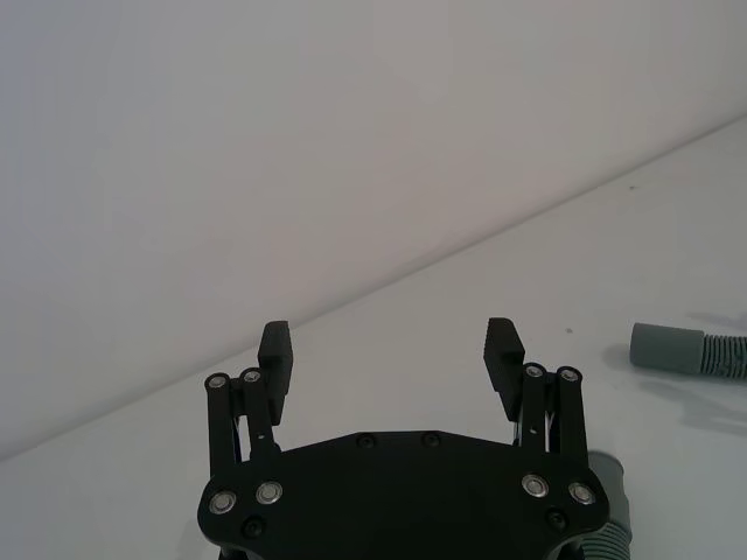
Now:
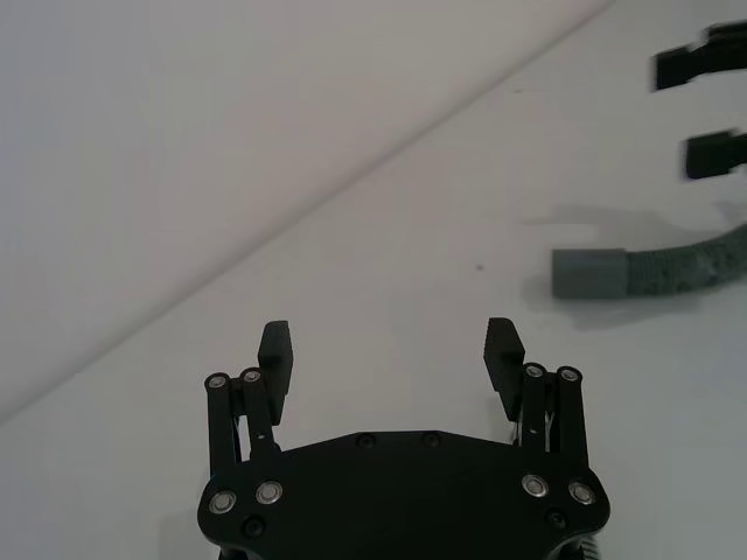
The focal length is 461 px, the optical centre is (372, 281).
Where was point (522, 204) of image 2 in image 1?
[618, 285]
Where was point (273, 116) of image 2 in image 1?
[413, 188]
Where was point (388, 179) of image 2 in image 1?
[499, 249]
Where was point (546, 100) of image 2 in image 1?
[659, 198]
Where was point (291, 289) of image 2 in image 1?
[407, 324]
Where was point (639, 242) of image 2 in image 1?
[728, 332]
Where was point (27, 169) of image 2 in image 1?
[245, 208]
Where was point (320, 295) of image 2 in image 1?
[430, 332]
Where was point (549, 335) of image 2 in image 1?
[622, 395]
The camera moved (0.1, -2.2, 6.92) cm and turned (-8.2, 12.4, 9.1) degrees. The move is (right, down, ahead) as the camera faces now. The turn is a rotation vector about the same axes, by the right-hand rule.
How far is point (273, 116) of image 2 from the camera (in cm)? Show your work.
Match in image 1: (413, 188)
Lens distortion: small
With the camera's turn undone = (413, 188) rotated by (8.2, -12.4, -9.1) degrees = (291, 118)
Disparity in x = 291 - 273 = 18 px
Pixels from centre = 291 - 372 = -81 px
Depth = (focal length · move right - pixels from centre · move ahead) / disparity = (461 · 0.1 - (-81) · 6.92) / 18 = (46.1 - (-560.52)) / 18 = 606.62 / 18 = 33.7 cm
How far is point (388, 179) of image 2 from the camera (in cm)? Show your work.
Match in image 1: (499, 249)
Lens distortion: small
With the camera's turn undone = (499, 249) rotated by (8.2, -12.4, -9.1) degrees = (386, 172)
Disparity in y = 172 - 179 = -7 px, too small to triangulate
Depth by eye ≈ 38.7 cm
